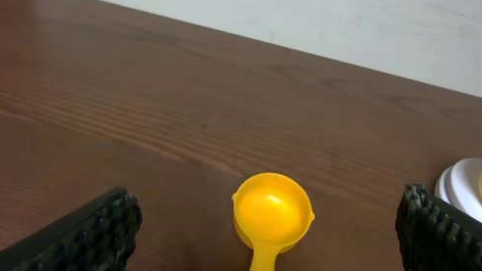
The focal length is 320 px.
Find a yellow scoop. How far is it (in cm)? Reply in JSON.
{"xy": [274, 216], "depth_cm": 27.8}
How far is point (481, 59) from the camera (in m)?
0.576
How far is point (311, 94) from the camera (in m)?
0.473
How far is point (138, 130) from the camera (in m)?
0.340
